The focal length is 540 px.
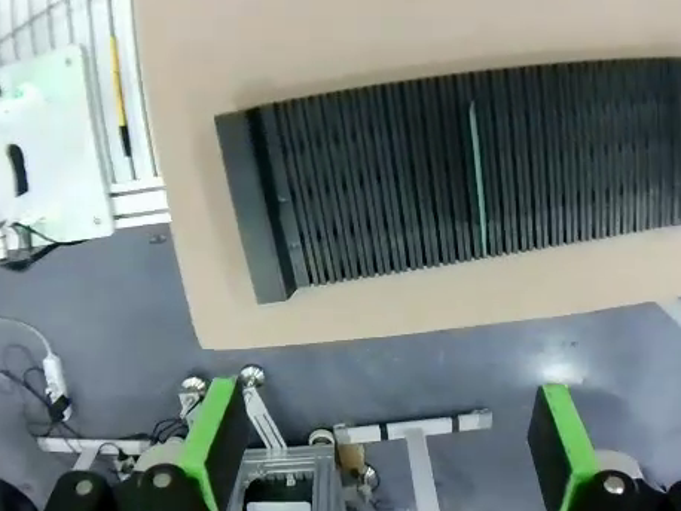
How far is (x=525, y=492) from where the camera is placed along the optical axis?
5.906ft

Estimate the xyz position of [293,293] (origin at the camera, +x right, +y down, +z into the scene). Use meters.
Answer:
(-0.048, 0.039, 0.539)

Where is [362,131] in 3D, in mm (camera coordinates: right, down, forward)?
(18, -110, 461)

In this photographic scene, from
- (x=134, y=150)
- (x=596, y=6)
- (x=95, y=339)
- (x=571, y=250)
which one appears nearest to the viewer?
(x=596, y=6)

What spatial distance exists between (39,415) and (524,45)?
6.557 feet

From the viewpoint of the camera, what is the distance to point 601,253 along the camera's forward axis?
0.52 metres

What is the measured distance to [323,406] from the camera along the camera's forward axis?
166.1cm

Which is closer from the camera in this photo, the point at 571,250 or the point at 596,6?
the point at 596,6

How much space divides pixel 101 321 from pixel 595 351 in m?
1.60

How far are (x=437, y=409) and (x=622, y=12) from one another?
143.8 centimetres

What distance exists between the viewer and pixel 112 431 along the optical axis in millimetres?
1730

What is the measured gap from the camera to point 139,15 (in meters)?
0.44

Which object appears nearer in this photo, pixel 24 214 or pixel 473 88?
pixel 473 88

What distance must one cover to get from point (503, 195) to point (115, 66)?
18.79 inches

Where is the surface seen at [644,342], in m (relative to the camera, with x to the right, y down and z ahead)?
(1.026, 0.302, 1.581)

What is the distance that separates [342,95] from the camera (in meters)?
0.45

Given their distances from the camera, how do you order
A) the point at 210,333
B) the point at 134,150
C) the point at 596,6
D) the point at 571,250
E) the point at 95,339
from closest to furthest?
the point at 596,6 < the point at 571,250 < the point at 210,333 < the point at 134,150 < the point at 95,339

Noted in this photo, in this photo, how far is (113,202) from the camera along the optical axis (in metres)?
0.65

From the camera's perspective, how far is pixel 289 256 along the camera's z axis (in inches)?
19.59

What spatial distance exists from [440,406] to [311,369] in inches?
17.29

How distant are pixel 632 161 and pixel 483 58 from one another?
18.0 centimetres

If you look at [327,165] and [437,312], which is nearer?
[327,165]

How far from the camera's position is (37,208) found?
0.57m
